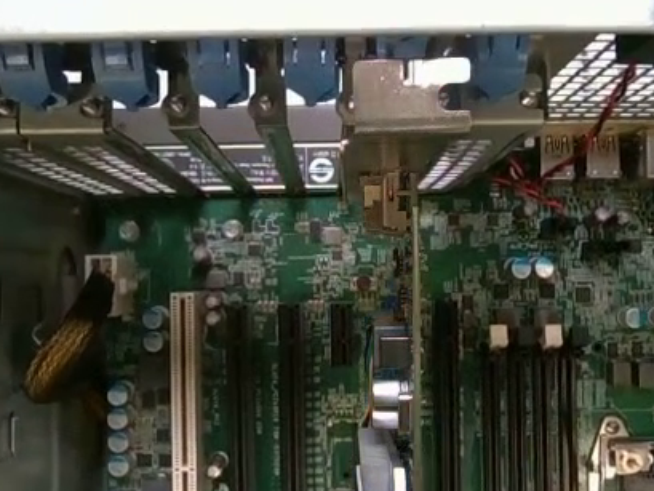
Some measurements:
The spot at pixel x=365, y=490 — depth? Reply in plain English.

Relative to the camera, the spot at pixel x=365, y=490 sits at a depth of 4.8 inches.

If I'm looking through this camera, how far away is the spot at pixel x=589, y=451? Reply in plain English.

Looking through the camera, the spot at pixel x=589, y=451 is about 9.8 inches away.

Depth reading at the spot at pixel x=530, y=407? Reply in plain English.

The distance from the camera to the spot at pixel x=530, y=407 comes out to 9.8 inches.

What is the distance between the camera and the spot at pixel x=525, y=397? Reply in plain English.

From the viewpoint of this photo, the spot at pixel x=525, y=397 is 9.8 inches away.

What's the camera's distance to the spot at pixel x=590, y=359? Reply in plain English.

The camera is separated from the spot at pixel x=590, y=359 by 9.9 inches.

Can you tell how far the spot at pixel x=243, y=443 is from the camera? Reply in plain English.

Measured from the camera, the spot at pixel x=243, y=443 is 9.8 inches away.

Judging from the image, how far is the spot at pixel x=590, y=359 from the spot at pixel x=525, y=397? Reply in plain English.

In the real scene, the spot at pixel x=590, y=359 and the spot at pixel x=525, y=397 are separated by 1.2 inches, point to point.

